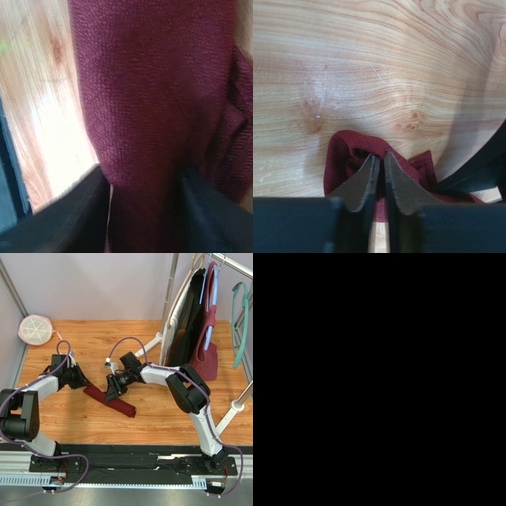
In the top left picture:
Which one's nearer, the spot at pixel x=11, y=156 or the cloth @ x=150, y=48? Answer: the cloth @ x=150, y=48
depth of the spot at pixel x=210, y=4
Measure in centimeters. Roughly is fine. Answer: 12 centimeters
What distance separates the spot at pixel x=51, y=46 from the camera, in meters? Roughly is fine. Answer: 0.24 meters
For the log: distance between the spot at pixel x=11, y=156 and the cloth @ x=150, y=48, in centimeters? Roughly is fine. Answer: 27 centimeters
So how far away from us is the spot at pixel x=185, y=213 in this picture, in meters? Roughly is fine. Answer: 0.12 meters
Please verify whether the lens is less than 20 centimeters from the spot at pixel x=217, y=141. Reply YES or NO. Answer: YES
